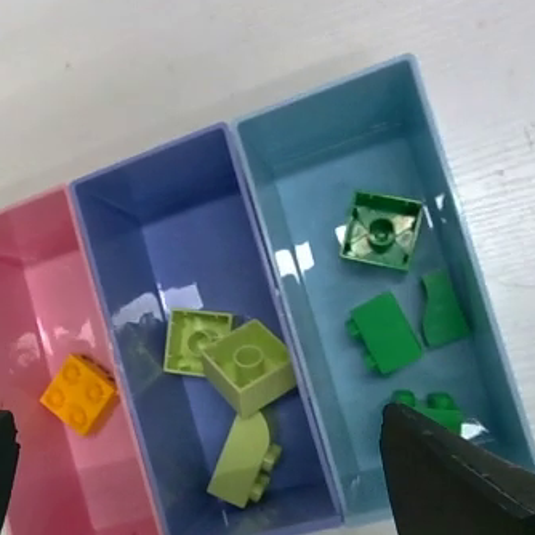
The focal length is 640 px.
- Between saying the pink bin at (15, 268) is on the photo's right and saying it is on the photo's left, which is the mistake, the second or the first?
[A] the second [B] the first
- [B] the first
- Camera's-eye view: which sideways move, left or right, would risk hitting the orange brick at (79, 393)?
[A] left [B] right
- [A] left
- Which direction, right or left, would the orange brick at (79, 393) travel in this view if relocated to the gripper's other side?
[A] left [B] right
- [B] right
